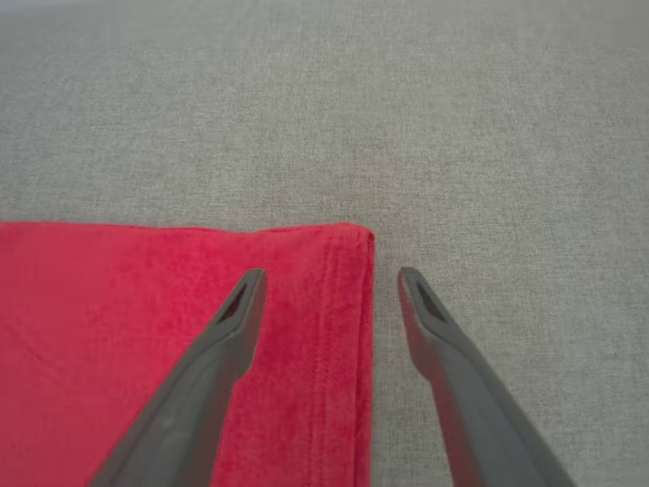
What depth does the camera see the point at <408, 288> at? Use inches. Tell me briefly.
Somewhere near 3.8 in.

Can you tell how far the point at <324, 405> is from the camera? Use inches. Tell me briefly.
About 5.0 in.

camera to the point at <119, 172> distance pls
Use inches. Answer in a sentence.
That's 6.9 in.

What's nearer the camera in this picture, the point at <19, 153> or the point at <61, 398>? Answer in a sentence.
The point at <61, 398> is closest.

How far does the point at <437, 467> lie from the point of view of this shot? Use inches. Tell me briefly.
Around 4.9 in.

